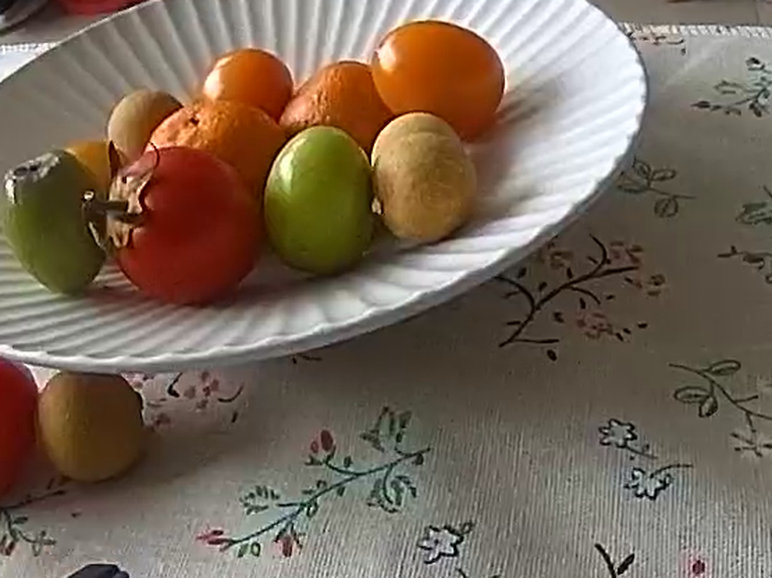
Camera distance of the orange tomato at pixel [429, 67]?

~27.3 centimetres

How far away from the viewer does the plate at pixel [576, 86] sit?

~27.9 centimetres

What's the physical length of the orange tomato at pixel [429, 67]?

~3.7 centimetres

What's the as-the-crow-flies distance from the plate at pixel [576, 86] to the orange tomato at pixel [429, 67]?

~4.1 centimetres

